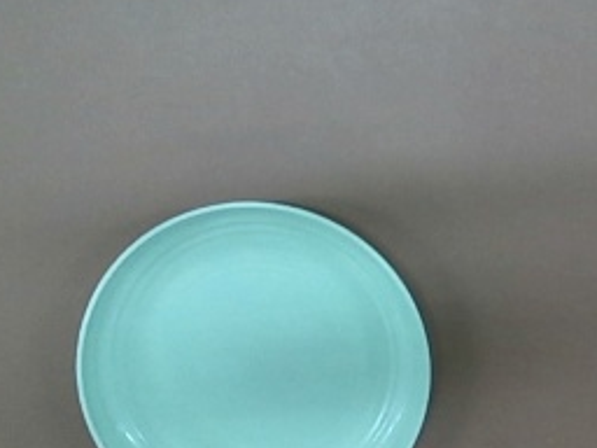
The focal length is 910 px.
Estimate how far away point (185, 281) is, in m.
0.51
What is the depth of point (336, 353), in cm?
52.3
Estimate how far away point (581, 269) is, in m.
0.53
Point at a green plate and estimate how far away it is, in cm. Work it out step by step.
Location: (250, 346)
Opposite edges: (78, 369), (430, 369)
Apparent size = 430 − 78 = 352 px
Physical size ≈ 19.7 cm
Depth = focal length × physical size / apparent size = 910 × 19.7 / 352 = 50.9 cm
